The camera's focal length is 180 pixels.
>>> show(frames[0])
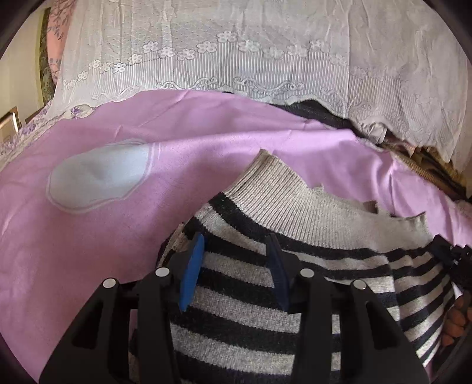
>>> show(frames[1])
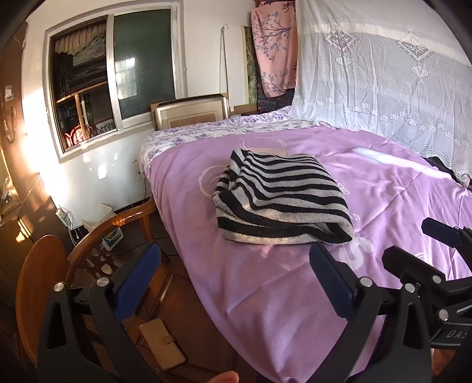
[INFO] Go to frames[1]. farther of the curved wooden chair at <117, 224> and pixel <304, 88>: pixel <304, 88>
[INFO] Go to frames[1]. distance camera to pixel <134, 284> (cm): 7.5
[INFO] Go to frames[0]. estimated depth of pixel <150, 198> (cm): 15.9
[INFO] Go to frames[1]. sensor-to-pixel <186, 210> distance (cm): 32.5
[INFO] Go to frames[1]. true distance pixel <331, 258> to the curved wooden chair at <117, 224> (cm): 50.3
